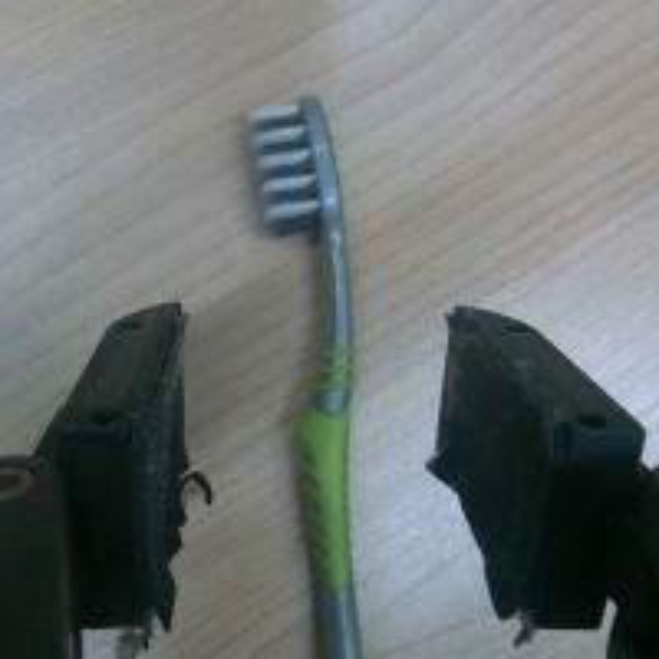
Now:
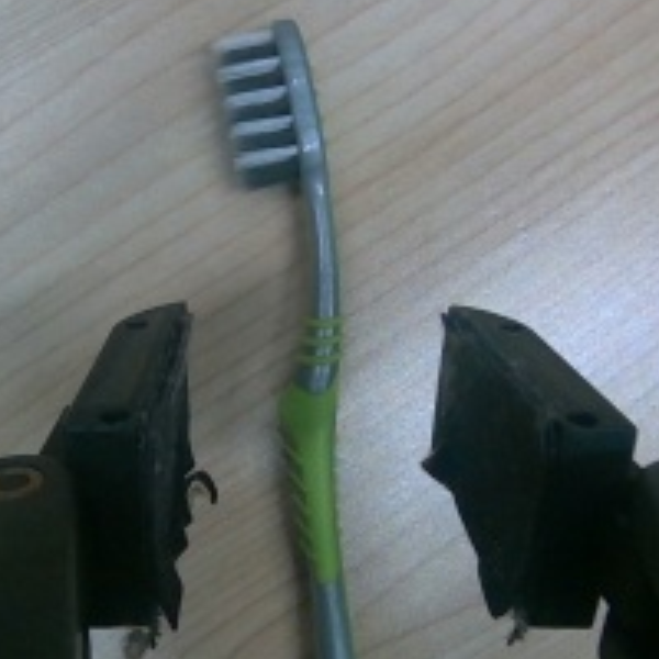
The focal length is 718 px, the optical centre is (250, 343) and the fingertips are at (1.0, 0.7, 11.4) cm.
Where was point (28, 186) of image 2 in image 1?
[82, 229]
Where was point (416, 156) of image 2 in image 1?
[420, 214]
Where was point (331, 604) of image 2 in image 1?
[342, 609]
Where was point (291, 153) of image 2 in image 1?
[313, 206]
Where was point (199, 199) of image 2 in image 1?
[232, 244]
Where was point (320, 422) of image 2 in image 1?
[335, 442]
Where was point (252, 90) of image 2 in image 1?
[281, 152]
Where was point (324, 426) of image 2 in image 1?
[338, 445]
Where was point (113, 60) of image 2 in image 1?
[161, 126]
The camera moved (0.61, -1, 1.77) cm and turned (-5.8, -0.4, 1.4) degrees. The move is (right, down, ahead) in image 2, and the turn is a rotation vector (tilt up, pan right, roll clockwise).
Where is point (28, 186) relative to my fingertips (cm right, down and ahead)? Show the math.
In image 1: (82, 229)
Lens distortion: small
Without the rotation = (82, 229) rotated by (5.8, 0.4, -1.4) degrees = (80, 157)
Shift in x = 80 - 28 = 52 px
Pixels from centre = 80 - 250 = -170 px
Depth = (focal length · move right - pixels from centre · move ahead) / shift = (718 · 0.61 - (-170) · 1.77) / 52 = (437.98 - (-300.9)) / 52 = 738.88 / 52 = 14.2 cm
Right of the camera = (x - centre x) · depth / focal length = (28 - 250) · 14.2 / 718 = -4.4 cm
Down from the camera = (y - centre y) · depth / focal length = (186 - 343) · 14.2 / 718 = -3.1 cm
From the fingertips = (right, down, depth) - fingertips = (-4.4, -3.1, 14.2) - (1.0, 0.7, 11.4) = (-5.4, -3.8, 2.8) cm
Between the fingers? no
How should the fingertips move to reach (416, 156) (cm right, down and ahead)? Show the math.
In image 1: (420, 214)
Lens distortion: small
Without the rotation = (420, 214) rotated by (5.8, 0.4, -1.4) degrees = (425, 133)
Shift in y = 133 - 156 = -23 px
Pixels from centre = 133 - 343 = -210 px
Depth = (focal length · move down - pixels from centre · move ahead) / shift = (718 · (-1) - (-210) · 1.77) / (-23) = (-718 - (-371.7)) / (-23) = -346.3 / (-23) = 15.1 cm
Right of the camera = (x - centre x) · depth / focal length = (416 - 250) · 15.1 / 718 = 3.5 cm
Down from the camera = (y - centre y) · depth / focal length = (156 - 343) · 15.1 / 718 = -3.9 cm
From the fingertips = (right, down, depth) - fingertips = (3.5, -3.9, 15.1) - (1.0, 0.7, 11.4) = (2.5, -4.6, 3.7) cm
Between the fingers? no
